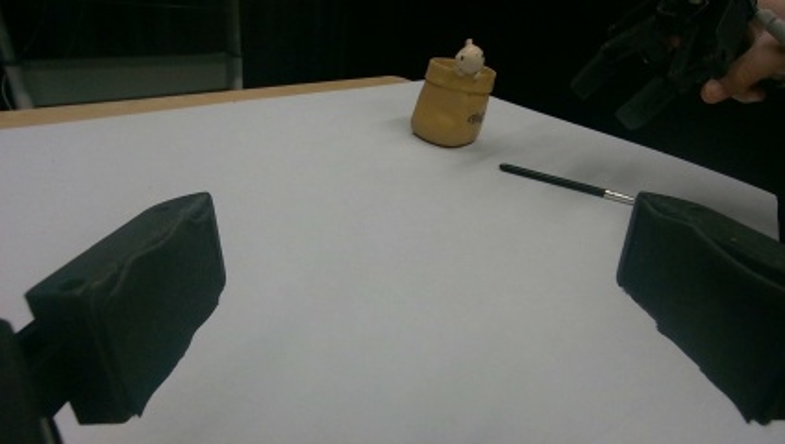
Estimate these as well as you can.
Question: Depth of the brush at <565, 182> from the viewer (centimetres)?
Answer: Roughly 39.6 centimetres from the viewpoint.

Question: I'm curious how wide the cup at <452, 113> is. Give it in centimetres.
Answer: I'd estimate 7.1 centimetres.

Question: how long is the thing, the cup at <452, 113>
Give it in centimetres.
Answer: It comes to about 10.2 centimetres.

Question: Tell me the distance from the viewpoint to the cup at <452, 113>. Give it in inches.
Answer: Roughly 16.3 inches.

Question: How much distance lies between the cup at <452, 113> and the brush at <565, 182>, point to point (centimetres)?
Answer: Around 13.2 centimetres.

